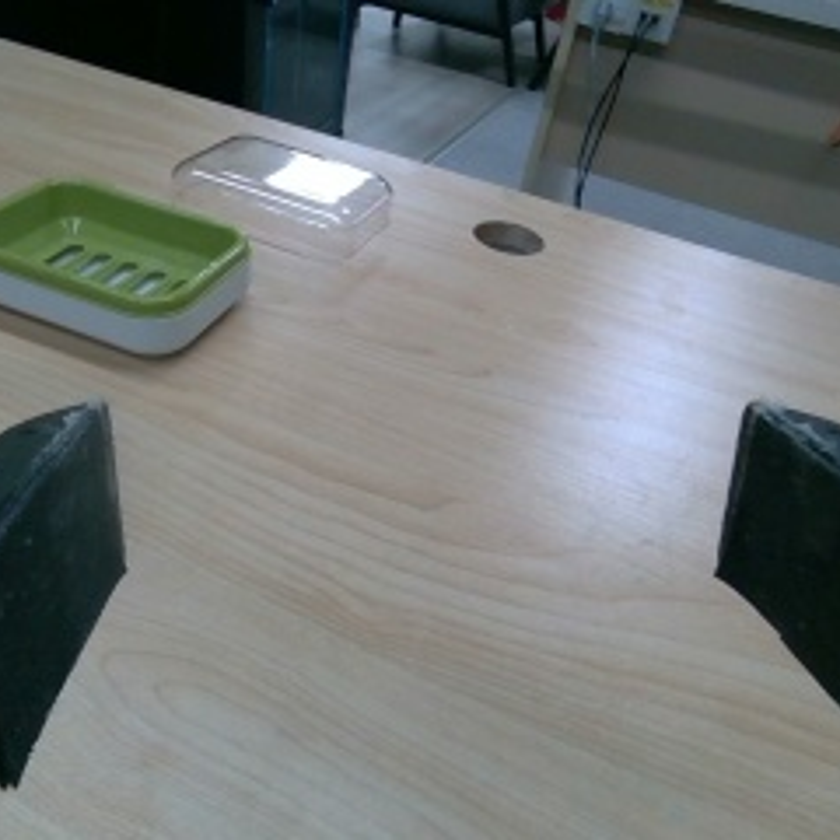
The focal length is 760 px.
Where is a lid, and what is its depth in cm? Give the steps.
Position in the image: (306, 201)
Edge pixels: (179, 165), (383, 226)
Size in the image = sqrt((383 - 179)^2 + (226 - 165)^2) = 213 px
Physical size ≈ 13.6 cm
Depth = focal length * physical size / size in the image = 760 * 13.6 / 213 = 48.5 cm
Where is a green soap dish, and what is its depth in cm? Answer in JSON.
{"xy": [131, 264], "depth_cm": 40.9}
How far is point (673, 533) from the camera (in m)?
0.316
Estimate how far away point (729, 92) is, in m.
1.281
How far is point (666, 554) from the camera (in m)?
0.306
